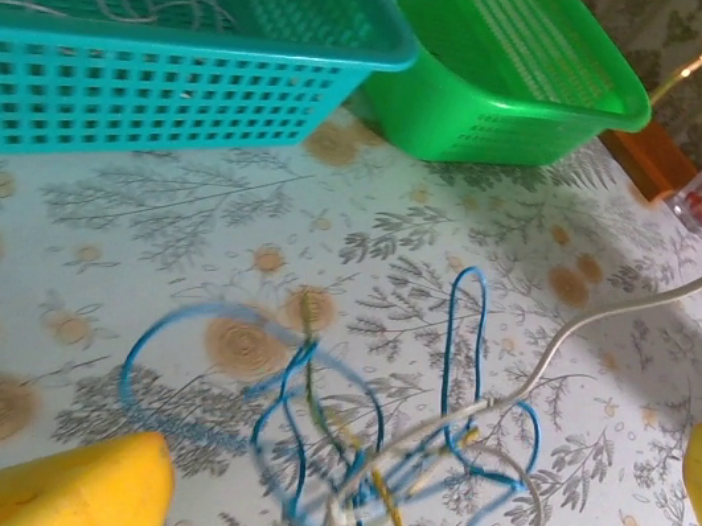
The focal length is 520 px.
From the viewpoint of someone looking out from the camera, is the holey teal basket at x=85, y=81 on their left or right? left
Dragging the holey teal basket at x=85, y=81 to the left in the image: toward the centre or away from the centre? away from the centre
Would pulling the floral table cloth at x=109, y=239 to the right bring it closer to the centre of the photo? yes
